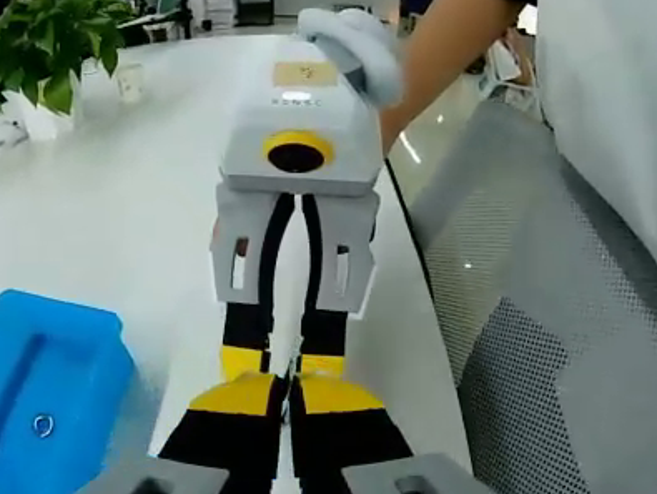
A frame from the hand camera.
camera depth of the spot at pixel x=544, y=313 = 23.6 centimeters
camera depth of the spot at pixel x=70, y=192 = 37.4 centimeters
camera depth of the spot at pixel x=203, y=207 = 37.3 centimeters
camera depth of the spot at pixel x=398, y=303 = 29.1 centimeters
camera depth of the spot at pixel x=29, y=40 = 31.1 centimeters
